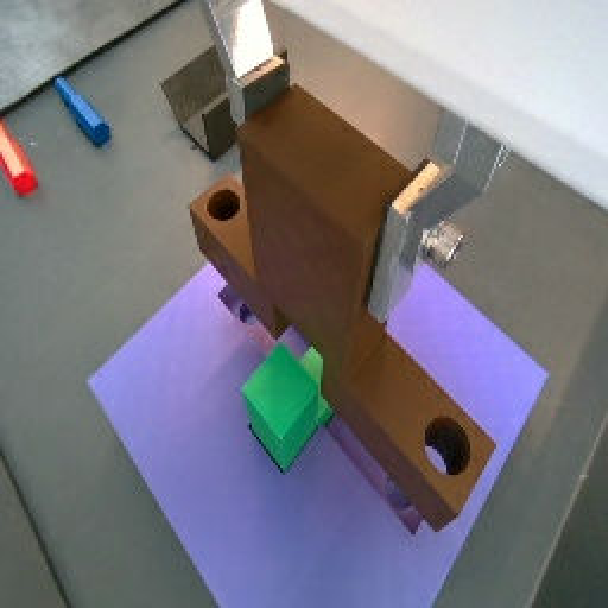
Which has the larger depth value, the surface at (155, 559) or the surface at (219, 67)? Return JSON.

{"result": "surface at (219, 67)"}

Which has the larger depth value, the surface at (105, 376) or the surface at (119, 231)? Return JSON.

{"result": "surface at (119, 231)"}

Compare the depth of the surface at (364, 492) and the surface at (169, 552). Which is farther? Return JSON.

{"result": "surface at (169, 552)"}

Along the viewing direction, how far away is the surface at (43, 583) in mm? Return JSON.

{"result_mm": 246}

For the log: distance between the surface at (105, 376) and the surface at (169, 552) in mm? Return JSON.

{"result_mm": 105}

